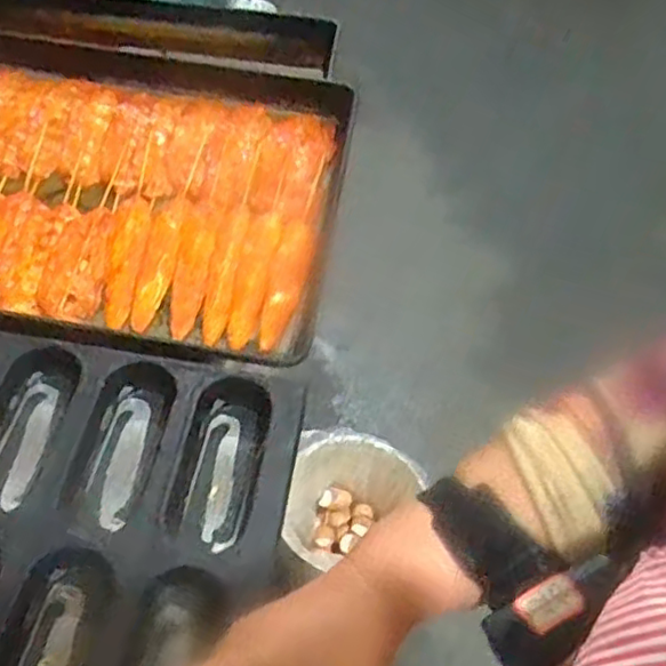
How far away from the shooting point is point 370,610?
0.34m

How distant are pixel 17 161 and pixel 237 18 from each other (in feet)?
1.49

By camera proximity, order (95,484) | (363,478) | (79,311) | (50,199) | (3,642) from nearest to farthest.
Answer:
(3,642)
(95,484)
(79,311)
(50,199)
(363,478)

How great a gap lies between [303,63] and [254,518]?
819 millimetres

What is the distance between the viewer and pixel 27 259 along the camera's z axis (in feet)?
2.64

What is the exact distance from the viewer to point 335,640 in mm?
331

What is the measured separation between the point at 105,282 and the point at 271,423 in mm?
267

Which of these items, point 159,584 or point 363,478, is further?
point 363,478

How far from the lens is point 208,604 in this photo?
1.895ft

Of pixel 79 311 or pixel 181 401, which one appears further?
pixel 79 311

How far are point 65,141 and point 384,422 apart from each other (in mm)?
970

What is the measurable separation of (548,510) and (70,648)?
42.4 cm

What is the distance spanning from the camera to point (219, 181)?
0.88 meters

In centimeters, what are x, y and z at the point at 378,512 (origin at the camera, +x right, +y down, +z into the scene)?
(8.4, 33.5, 132.0)

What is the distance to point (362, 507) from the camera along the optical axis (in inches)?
52.55

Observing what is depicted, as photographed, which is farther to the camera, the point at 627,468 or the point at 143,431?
the point at 143,431

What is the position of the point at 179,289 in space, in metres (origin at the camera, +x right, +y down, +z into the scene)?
(-0.170, -0.047, 0.795)

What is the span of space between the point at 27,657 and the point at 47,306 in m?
0.37

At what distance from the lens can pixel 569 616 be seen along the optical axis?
329 millimetres

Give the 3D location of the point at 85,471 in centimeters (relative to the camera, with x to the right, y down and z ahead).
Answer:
(-22.9, 12.8, 64.6)

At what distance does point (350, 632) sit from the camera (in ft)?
1.09

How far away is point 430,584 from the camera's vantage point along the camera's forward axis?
346 millimetres

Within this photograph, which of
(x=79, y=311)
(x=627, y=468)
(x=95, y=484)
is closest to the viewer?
(x=627, y=468)
